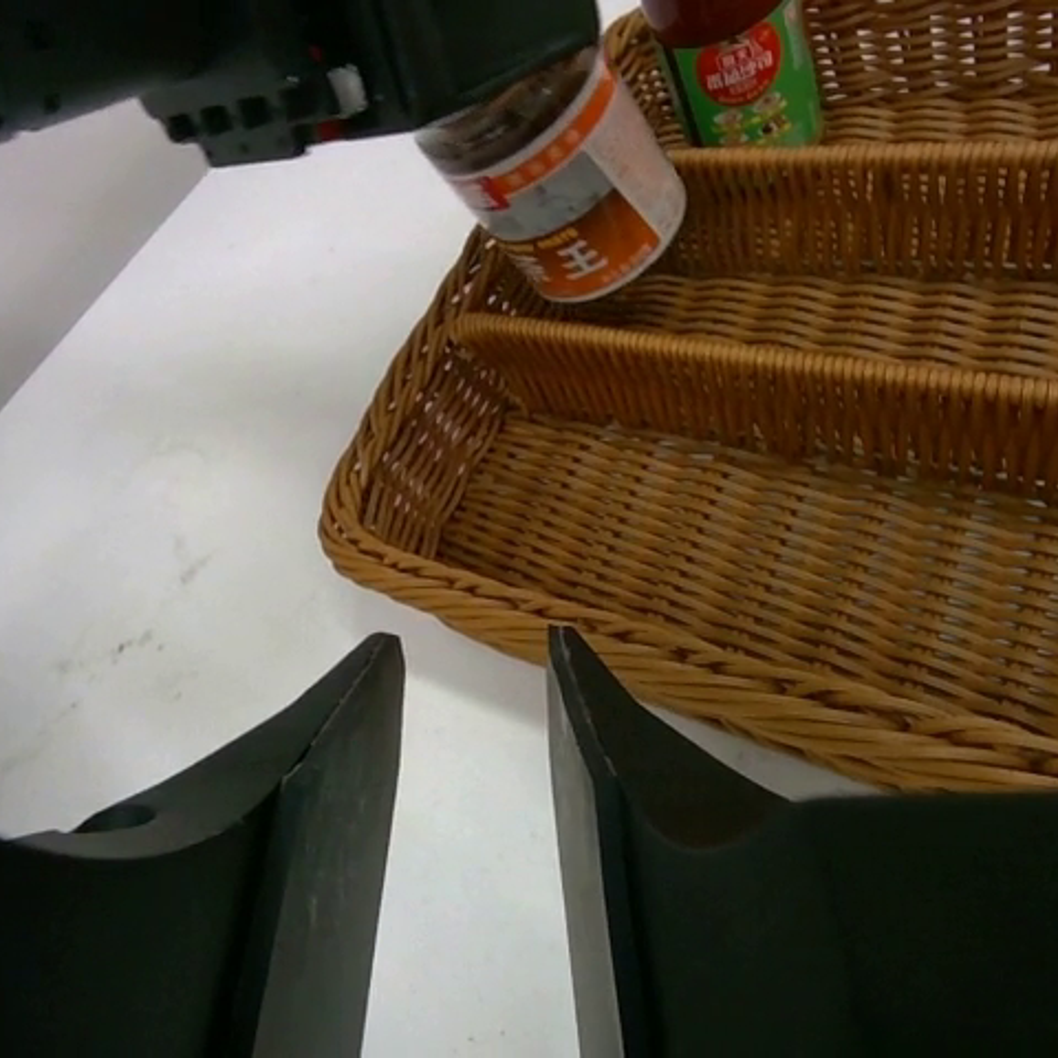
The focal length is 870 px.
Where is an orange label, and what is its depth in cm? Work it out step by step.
Location: (554, 155)
Opposite edges: (509, 252), (654, 140)
Size in pixels = √((654 − 509)² + (252 − 140)²) = 183 px
Real size ≈ 5.6 cm
Distance = focal length × real size / size in pixels = 870 × 5.6 / 183 = 26.6 cm
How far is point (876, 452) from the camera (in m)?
0.27
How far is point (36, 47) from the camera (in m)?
0.16
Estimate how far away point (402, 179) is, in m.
0.51
